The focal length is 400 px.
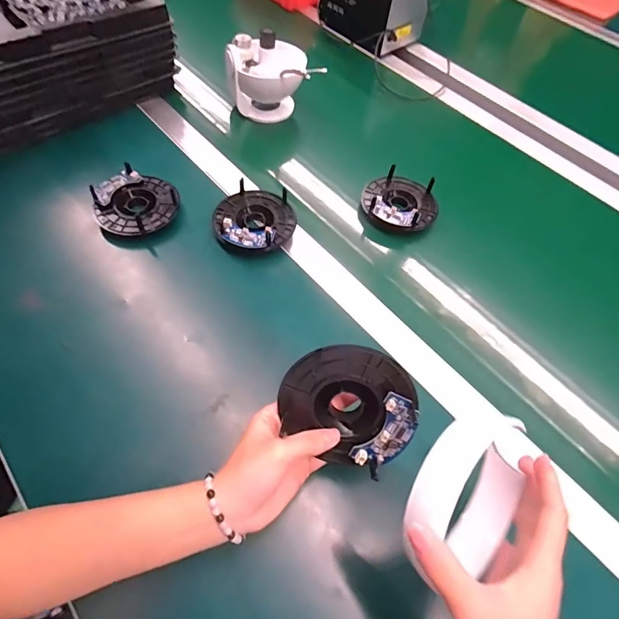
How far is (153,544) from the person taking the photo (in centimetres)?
29.2

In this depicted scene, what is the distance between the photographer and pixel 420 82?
78.4 centimetres

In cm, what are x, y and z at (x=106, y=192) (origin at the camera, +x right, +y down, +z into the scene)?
(-25.1, -14.5, 48.6)

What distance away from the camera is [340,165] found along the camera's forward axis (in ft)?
3.409

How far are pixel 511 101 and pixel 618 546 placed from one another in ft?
2.320

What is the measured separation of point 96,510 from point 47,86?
1.745 feet

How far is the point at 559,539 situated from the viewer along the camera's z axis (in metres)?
0.237

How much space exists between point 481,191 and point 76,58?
0.929 m

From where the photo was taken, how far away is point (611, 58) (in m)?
1.234

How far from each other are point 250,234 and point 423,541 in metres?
0.357

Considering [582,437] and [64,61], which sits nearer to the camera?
[64,61]

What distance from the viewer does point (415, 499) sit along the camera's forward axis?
0.782ft

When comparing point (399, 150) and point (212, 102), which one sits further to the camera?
point (399, 150)

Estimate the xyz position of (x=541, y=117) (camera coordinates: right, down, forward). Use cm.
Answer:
(41.8, -34.7, 73.5)

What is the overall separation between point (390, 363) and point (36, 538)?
284 mm

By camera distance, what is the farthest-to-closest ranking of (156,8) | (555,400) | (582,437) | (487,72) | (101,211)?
(487,72), (555,400), (582,437), (156,8), (101,211)

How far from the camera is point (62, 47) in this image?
499mm

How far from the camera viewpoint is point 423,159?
1.048 m

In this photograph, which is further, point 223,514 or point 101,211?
point 101,211

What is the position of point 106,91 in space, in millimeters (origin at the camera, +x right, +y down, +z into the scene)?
(-299, -320, 578)

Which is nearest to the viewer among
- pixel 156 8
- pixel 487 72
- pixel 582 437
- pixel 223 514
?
pixel 223 514

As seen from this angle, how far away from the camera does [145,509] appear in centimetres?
29.6

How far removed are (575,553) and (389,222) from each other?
1.283 ft
